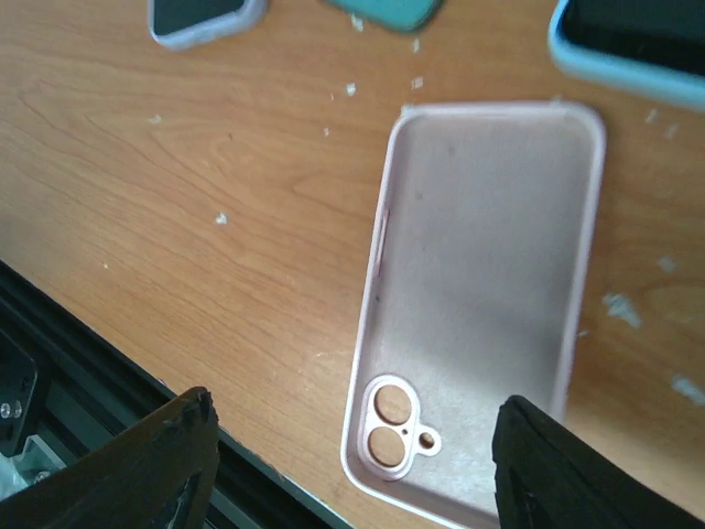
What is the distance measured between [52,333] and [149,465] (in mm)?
272

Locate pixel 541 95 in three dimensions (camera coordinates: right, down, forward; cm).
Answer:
(7.0, -6.1, 15.7)

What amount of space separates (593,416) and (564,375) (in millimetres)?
16

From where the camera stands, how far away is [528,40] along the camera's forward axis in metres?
0.160

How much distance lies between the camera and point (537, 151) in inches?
6.11

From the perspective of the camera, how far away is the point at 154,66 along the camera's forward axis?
9.93 inches

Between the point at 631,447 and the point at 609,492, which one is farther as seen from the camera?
the point at 631,447

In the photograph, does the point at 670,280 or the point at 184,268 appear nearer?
the point at 670,280

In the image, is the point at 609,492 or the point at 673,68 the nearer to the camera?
the point at 609,492

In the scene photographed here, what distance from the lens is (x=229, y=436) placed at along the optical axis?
212 millimetres

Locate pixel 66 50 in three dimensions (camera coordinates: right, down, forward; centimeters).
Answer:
(-19.7, -14.6, 29.3)

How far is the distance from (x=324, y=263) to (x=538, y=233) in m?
0.089

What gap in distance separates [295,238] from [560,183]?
0.113m

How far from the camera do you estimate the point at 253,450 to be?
8.04 inches

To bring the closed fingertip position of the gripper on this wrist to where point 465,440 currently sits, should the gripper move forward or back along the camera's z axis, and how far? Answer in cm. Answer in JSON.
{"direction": "forward", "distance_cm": 6.4}

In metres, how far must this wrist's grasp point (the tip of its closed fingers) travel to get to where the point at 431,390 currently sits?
0.078

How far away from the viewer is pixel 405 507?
0.530 ft

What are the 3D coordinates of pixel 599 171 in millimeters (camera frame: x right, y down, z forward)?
(85, -31, 147)

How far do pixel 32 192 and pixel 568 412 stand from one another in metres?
0.353

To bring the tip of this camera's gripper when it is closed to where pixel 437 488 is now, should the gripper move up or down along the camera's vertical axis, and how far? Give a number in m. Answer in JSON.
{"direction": "down", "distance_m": 0.054}

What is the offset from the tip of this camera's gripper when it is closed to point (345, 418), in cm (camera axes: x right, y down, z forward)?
(-0.4, 3.4, 8.8)

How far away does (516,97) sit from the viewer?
161mm

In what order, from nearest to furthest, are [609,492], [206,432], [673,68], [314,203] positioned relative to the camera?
[609,492]
[206,432]
[673,68]
[314,203]

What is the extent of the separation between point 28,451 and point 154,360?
127 mm

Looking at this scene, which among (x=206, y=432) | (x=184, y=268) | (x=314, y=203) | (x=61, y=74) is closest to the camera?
(x=206, y=432)

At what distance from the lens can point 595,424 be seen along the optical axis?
0.471 ft

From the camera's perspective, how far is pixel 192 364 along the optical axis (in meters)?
0.225
